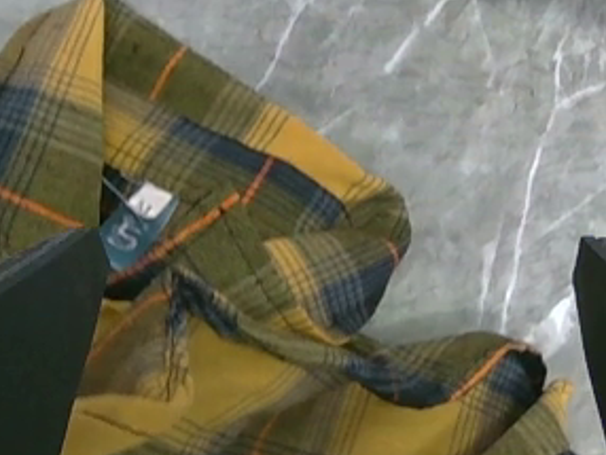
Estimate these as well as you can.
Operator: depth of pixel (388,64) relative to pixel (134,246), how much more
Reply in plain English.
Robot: The additional distance from the camera to pixel (388,64), beyond pixel (134,246), is 0.071 m.
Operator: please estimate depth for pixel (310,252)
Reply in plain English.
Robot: Seen from the camera, pixel (310,252) lies at a depth of 0.280 m.
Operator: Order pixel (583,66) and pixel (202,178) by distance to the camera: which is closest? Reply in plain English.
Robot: Between pixel (583,66) and pixel (202,178), the one closer to the camera is pixel (202,178).
